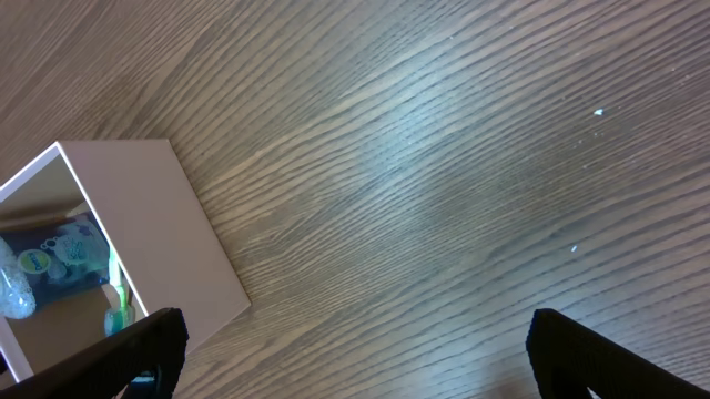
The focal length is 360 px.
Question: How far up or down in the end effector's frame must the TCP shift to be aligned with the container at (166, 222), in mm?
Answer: down: 76 millimetres

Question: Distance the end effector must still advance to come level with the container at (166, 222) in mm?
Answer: 200 millimetres

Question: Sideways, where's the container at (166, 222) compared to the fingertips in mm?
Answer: left: 161 millimetres

